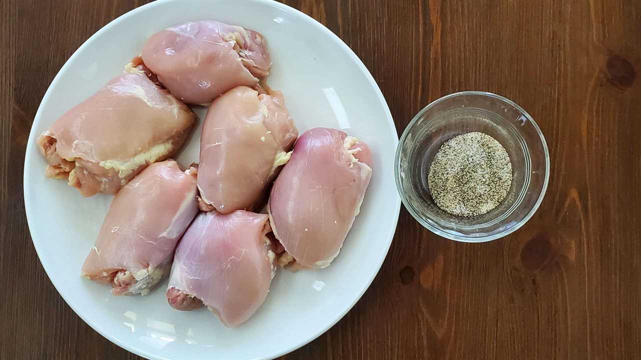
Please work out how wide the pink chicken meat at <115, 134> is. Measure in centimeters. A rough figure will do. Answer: 6 cm.
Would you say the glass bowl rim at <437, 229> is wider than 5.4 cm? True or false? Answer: True.
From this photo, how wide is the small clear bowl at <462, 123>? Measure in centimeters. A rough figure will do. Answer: 11 cm.
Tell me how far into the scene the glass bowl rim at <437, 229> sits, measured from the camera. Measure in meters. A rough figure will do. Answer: 0.38 m.
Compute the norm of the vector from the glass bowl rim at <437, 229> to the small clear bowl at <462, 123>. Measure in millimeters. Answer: 79 mm.
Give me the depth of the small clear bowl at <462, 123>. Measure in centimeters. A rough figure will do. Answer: 40 cm.
